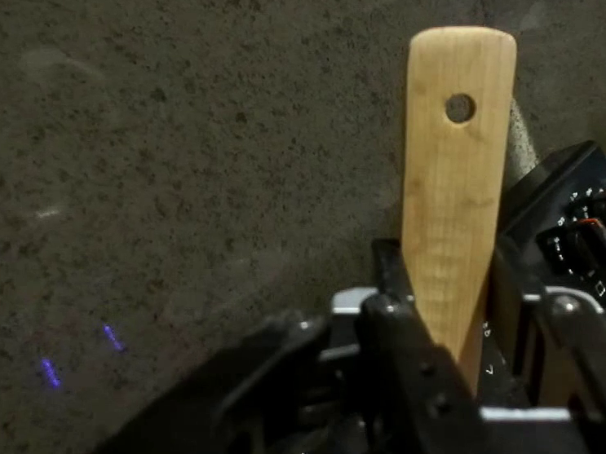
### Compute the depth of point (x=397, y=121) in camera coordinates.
~61.2 centimetres

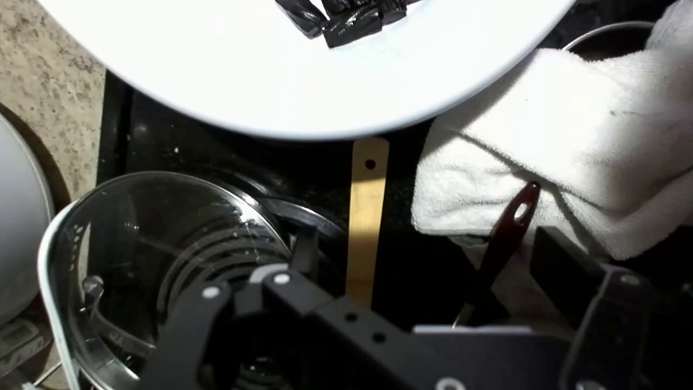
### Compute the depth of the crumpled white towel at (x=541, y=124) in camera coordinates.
~22.5 centimetres

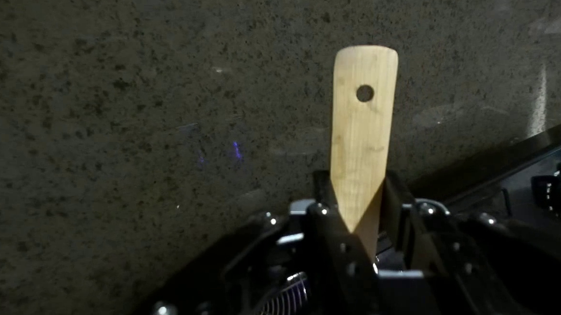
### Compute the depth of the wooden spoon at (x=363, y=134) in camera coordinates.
~15.0 centimetres

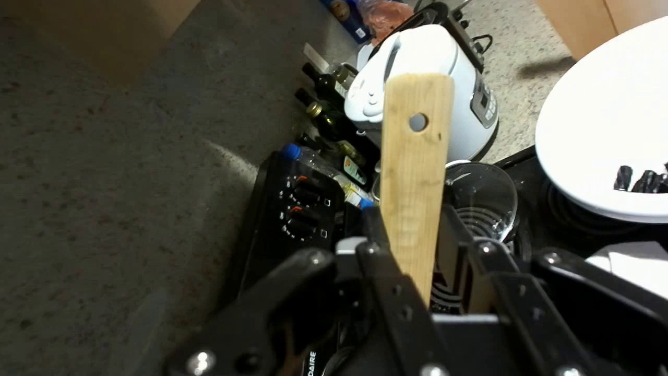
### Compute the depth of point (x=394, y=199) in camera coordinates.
~15.4 centimetres

